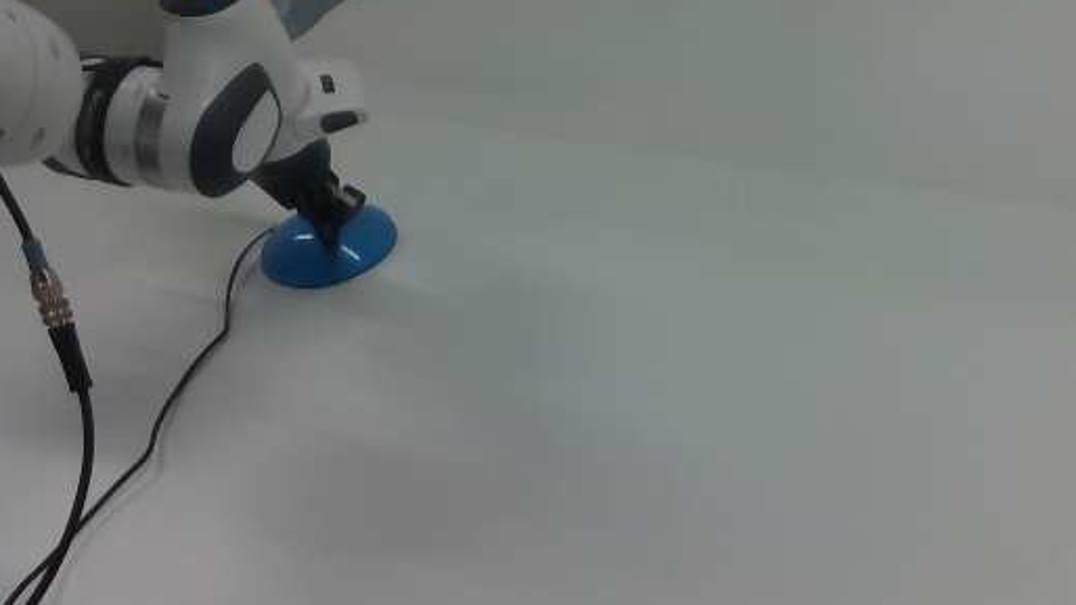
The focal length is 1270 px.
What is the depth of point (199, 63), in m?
0.983
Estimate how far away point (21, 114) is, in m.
0.751
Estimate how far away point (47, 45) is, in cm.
76.8
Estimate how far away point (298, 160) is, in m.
1.144
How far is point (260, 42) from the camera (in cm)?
102.3
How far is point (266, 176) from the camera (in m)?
1.157
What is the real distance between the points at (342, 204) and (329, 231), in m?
0.078
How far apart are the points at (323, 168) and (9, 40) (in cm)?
45.4
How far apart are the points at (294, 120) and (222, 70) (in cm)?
11.6
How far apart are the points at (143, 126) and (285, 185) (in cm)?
20.0
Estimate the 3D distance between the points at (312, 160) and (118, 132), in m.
0.208
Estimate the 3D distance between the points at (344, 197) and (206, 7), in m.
0.268
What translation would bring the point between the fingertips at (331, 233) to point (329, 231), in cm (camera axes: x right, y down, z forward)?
0.3, -0.2, -2.3
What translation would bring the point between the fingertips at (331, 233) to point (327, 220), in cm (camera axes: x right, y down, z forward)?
0.6, -1.3, -4.4
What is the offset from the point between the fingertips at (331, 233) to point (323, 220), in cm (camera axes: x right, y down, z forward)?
0.3, -1.3, -5.1
